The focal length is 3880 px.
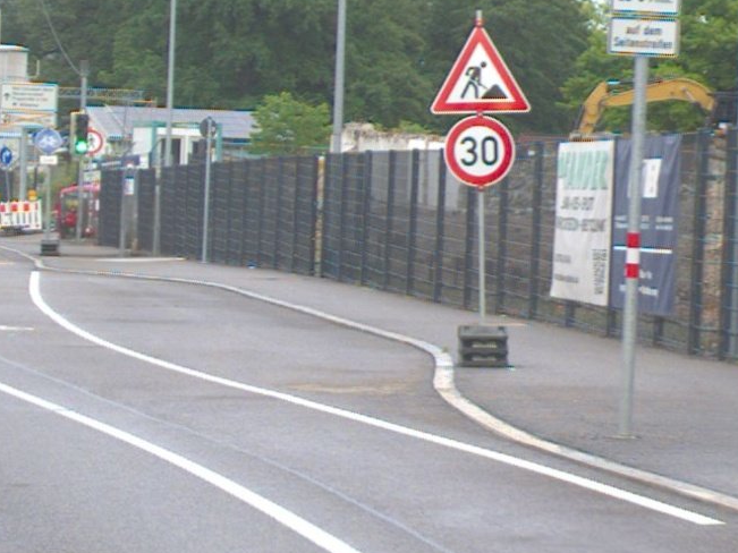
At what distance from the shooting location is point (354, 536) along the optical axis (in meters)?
17.0

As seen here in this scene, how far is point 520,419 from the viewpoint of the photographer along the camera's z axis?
2488cm

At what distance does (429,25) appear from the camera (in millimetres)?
33038

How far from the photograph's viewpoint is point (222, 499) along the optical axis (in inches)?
744
